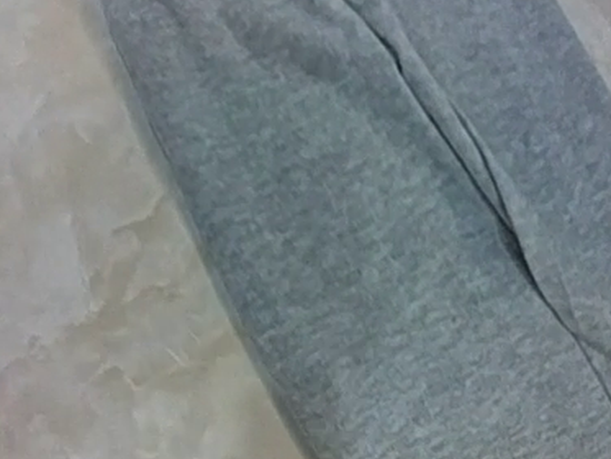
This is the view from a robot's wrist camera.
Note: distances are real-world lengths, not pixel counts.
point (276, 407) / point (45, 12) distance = 8.0 in
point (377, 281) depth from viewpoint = 8.4 in
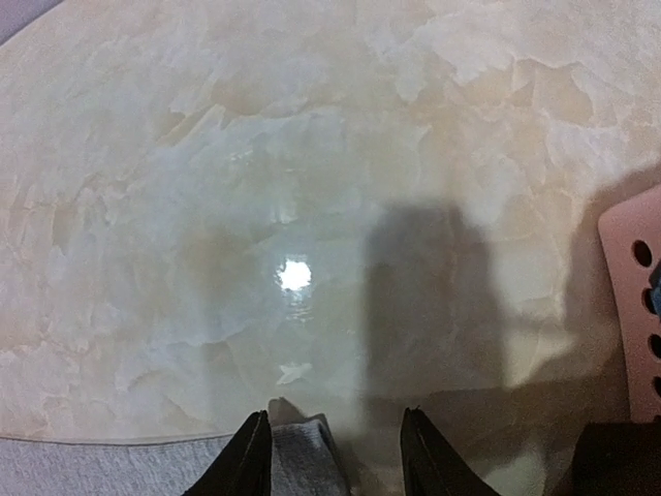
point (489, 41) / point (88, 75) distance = 6.7 in
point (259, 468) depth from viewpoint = 3.0 in
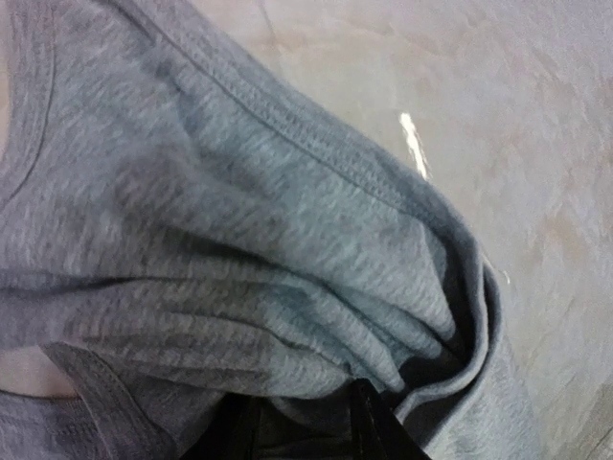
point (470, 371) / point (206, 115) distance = 5.2 in
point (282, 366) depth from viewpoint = 3.5 in
